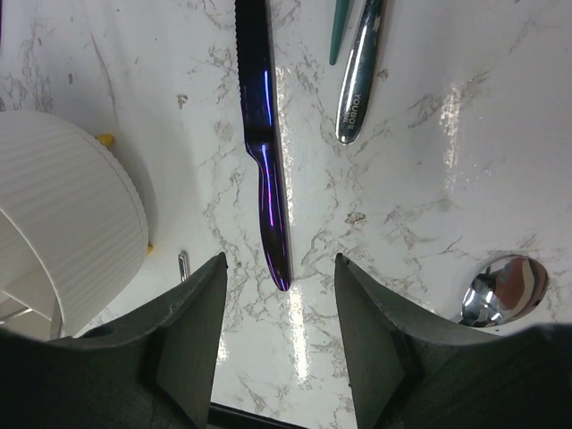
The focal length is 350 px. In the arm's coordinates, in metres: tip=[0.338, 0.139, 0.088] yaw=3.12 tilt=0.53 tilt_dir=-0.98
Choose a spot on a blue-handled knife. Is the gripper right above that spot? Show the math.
Blue-handled knife: pixel (253, 40)
Spot straight below the gripper: (320, 198)
Error right in the picture ≈ -0.037 m
Error up in the picture ≈ 0.087 m
Picture right, in the arm's axes = (cos(yaw), sin(yaw)) = (cos(3.12), sin(3.12)) = (-1.000, 0.022)
Picture up, in the arm's axes = (-sin(yaw), cos(yaw)) = (-0.022, -1.000)
Move = error right × picture right + error up × picture up = -0.037 × (-1.000, 0.022) + 0.087 × (-0.022, -1.000) = (0.035, -0.088) m
New position = tip + move = (0.338, 0.139) + (0.035, -0.088) = (0.373, 0.051) m
Distance to move = √(0.035² + (-0.088)²) = 0.095 m
Lined up (within 0.02 m)? 0.095 ≥ 0.02, so no
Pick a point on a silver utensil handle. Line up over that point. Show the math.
Silver utensil handle: pixel (356, 88)
Spot straight below the gripper: (320, 198)
Error right in the picture ≈ 0.018 m
Error up in the picture ≈ 0.064 m
Picture right, in the arm's axes = (cos(yaw), sin(yaw)) = (cos(3.12), sin(3.12)) = (-1.000, 0.022)
Picture up, in the arm's axes = (-sin(yaw), cos(yaw)) = (-0.022, -1.000)
Move = error right × picture right + error up × picture up = 0.018 × (-1.000, 0.022) + 0.064 × (-0.022, -1.000) = (-0.019, -0.064) m
New position = tip + move = (0.338, 0.139) + (-0.019, -0.064) = (0.319, 0.075) m
Distance to move = √((-0.019)² + (-0.064)²) = 0.067 m
Lined up before the move (within 0.02 m)? 0.067 ≥ 0.02, so no
